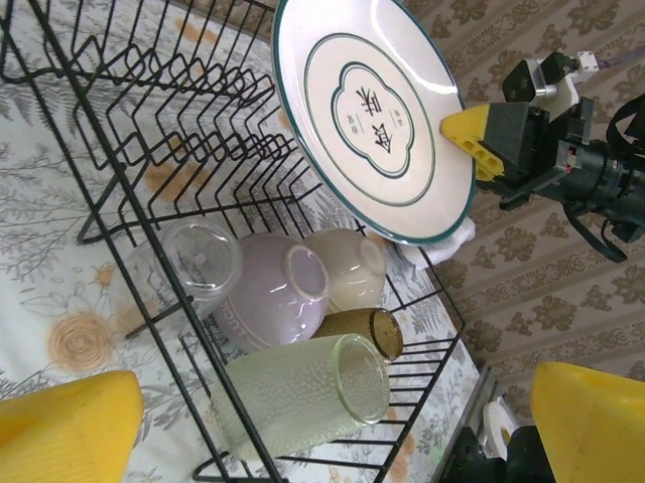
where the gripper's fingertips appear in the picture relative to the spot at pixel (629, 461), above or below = above
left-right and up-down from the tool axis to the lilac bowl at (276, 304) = left by 41 mm / down by 107 mm
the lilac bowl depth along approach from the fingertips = 187 mm
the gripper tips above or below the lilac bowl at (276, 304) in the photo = below
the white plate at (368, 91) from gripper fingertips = 244 mm
